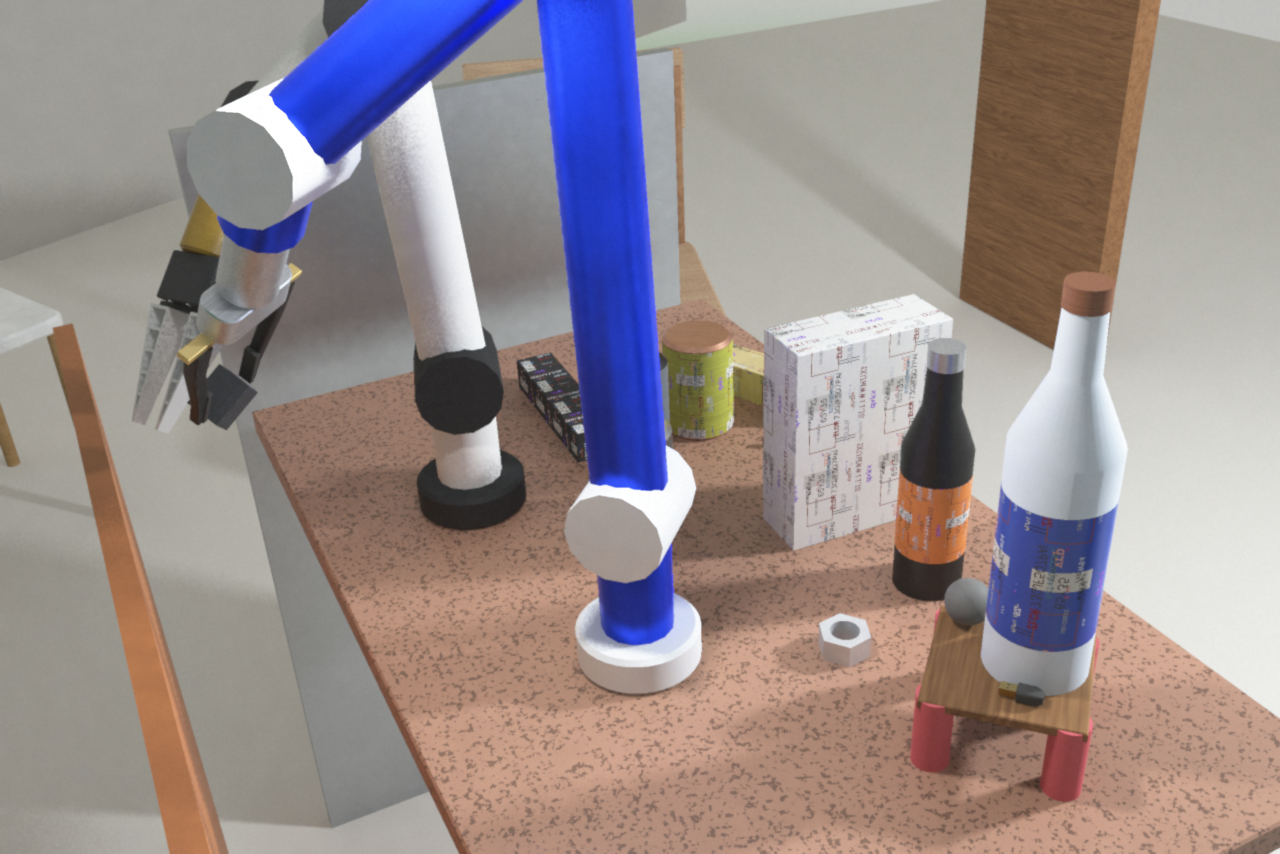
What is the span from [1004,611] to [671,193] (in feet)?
3.03

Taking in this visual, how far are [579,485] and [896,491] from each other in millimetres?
316

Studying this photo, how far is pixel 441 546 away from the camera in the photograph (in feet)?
3.92

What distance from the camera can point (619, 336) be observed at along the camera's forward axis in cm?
87.1

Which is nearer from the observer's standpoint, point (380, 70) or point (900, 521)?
point (380, 70)

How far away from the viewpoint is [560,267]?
5.379ft

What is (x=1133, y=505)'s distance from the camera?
251.8cm

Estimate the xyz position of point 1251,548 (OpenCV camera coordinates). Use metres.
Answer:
(1.150, 0.228, 2.378)

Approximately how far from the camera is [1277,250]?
358.3cm

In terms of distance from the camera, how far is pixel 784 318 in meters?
3.33

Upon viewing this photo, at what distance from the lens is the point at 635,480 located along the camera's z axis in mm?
929

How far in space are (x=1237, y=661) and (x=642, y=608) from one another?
4.988 ft

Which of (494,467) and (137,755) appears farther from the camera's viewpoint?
(137,755)

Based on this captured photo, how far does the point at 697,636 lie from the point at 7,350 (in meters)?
1.83

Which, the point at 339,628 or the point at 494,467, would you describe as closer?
the point at 494,467

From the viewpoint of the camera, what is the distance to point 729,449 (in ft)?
4.35

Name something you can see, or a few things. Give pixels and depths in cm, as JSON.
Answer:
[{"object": "nut", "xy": [844, 640], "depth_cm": 102.2}, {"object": "box", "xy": [842, 415], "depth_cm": 111.4}]

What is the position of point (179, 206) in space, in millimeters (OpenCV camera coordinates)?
(-1567, -750, 4305)
